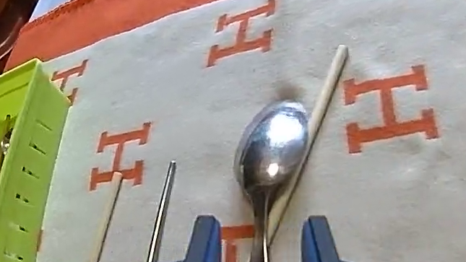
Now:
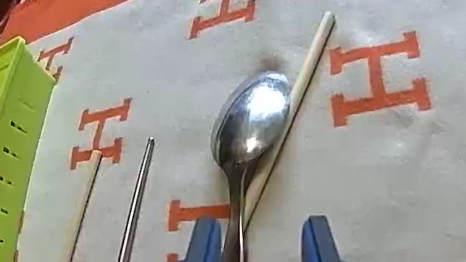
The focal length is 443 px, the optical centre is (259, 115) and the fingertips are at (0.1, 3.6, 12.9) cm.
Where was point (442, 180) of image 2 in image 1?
[448, 201]
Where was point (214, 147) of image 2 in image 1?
[237, 172]
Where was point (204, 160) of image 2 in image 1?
[226, 184]
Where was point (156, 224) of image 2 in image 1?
[179, 243]
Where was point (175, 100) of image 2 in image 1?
[195, 126]
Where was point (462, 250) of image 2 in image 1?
out of view
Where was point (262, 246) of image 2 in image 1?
out of view
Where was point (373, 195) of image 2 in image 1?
[387, 216]
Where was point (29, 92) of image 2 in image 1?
[46, 113]
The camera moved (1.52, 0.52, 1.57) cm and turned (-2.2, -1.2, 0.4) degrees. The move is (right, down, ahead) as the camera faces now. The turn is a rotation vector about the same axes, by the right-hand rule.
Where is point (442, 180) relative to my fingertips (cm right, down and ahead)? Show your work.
Match in image 1: (448, 201)
Lens distortion: too large to triangulate
Estimated depth: about 16.6 cm
Right of the camera: about 7.3 cm
Down from the camera: about 2.6 cm
From the fingertips = (right, down, depth) - fingertips = (7.3, 2.6, 16.6) - (0.1, 3.6, 12.9) = (7.2, -1.0, 3.7) cm
Between the fingers? no
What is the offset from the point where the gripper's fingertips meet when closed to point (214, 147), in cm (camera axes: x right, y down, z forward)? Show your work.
Match in image 1: (237, 172)
Lens distortion: small
Corrected for the turn = (237, 172) rotated by (2.2, 1.2, -0.4) degrees = (247, 155)
Shift in x = 247 - 214 = 33 px
Pixels from centre = 247 - 259 = -12 px
Depth = (focal length * move right - pixels from centre * move ahead) / shift = (443 * 1.52 - (-12) * 1.57) / 33 = (673.36 - (-18.84)) / 33 = 692.2 / 33 = 21.0 cm
Right of the camera = (x - centre x) * depth / focal length = (214 - 259) * 21.0 / 443 = -2.1 cm
Down from the camera = (y - centre y) * depth / focal length = (147 - 115) * 21.0 / 443 = 1.5 cm
From the fingertips = (right, down, depth) - fingertips = (-2.1, 1.5, 21.0) - (0.1, 3.6, 12.9) = (-2.2, -2.1, 8.1) cm
Between the fingers? no
